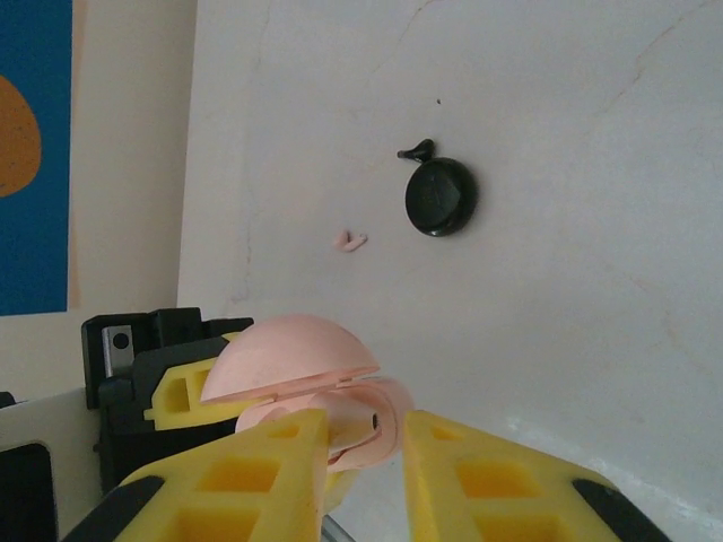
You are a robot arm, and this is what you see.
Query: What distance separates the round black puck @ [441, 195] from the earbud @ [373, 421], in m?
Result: 0.188 m
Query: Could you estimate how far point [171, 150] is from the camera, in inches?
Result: 26.2 in
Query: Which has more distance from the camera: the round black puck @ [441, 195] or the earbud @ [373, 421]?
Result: the round black puck
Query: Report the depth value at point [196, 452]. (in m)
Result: 0.071 m
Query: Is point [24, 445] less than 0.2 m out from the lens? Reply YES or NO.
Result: YES
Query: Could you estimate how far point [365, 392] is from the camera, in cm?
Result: 10.8 cm
